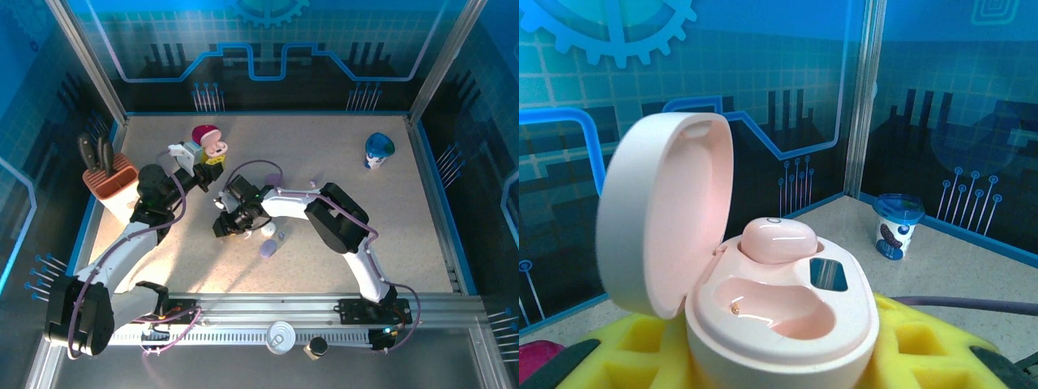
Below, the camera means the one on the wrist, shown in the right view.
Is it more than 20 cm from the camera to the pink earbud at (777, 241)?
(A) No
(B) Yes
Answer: (A) No
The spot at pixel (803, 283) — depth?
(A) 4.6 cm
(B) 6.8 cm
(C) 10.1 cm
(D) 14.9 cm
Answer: (B) 6.8 cm
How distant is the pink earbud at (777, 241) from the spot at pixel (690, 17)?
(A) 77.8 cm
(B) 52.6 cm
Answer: (B) 52.6 cm
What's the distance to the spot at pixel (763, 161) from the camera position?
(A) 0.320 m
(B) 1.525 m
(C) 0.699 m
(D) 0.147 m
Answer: (C) 0.699 m
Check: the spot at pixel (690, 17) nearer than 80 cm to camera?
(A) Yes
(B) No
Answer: (A) Yes
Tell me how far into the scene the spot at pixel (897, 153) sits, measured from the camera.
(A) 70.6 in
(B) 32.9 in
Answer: (B) 32.9 in
